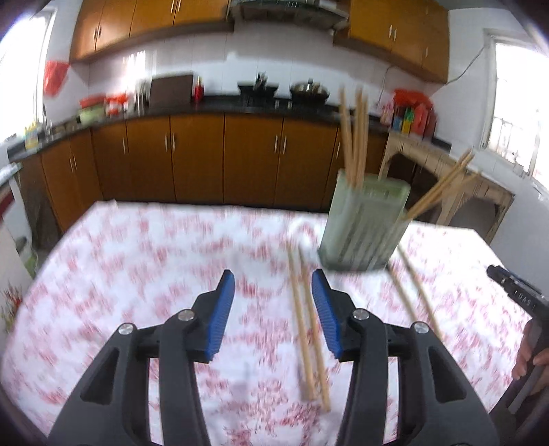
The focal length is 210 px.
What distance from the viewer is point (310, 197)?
5.276 feet

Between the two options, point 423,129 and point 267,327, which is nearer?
point 267,327

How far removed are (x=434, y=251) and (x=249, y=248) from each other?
17.18 inches

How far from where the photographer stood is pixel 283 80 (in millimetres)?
1542

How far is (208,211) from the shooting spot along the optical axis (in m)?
0.429

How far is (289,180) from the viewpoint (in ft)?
4.955

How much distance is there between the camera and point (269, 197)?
5.190 ft

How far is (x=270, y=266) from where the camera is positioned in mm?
325

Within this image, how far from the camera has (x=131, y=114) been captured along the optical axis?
1200 millimetres

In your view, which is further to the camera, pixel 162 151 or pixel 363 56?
pixel 363 56

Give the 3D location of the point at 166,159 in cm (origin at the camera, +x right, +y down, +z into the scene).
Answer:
(-77.2, -46.6, 132.3)

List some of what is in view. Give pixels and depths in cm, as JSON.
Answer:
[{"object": "floral cloth", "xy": [137, 274], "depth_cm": 26.7}, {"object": "pale green perforated utensil holder", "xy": [364, 226], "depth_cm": 27.4}]

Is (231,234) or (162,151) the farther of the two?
(162,151)

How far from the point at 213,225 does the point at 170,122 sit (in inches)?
46.99

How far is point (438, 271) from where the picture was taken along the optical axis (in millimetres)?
345

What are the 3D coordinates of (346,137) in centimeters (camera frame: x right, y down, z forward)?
(7.9, -9.3, 20.5)

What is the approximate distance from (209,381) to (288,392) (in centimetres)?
8.4

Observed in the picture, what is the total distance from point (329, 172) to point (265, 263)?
1.313 meters
